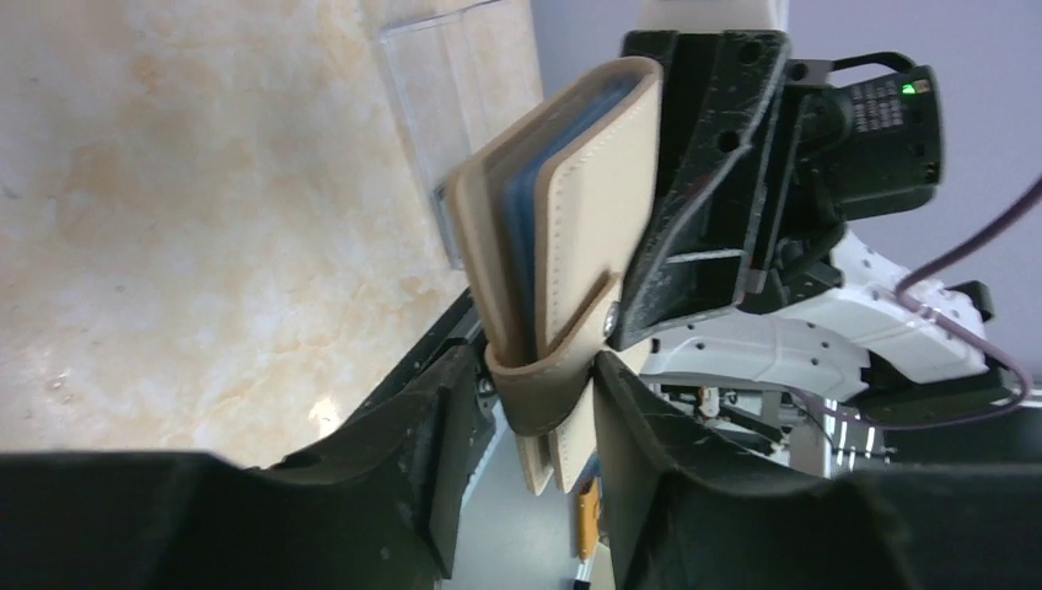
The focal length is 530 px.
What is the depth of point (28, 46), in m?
0.181
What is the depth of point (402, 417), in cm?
9.4
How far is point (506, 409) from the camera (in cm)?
13.2
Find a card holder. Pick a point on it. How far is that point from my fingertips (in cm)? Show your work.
Where the fingertips would meet: at (529, 364), depth ≈ 14.9 cm
Card holder: at (548, 193), depth ≈ 10.6 cm
Forward = object depth − fingertip depth = 10.6 − 14.9 = -4.3 cm
Right of the fingertips ≈ 0.4 cm
Down from the fingertips ≈ -4.0 cm
Straight-line distance = √(forward² + right² + down²) = √((-4.3)² + 0.4² + (-4.0)²) = 5.9 cm
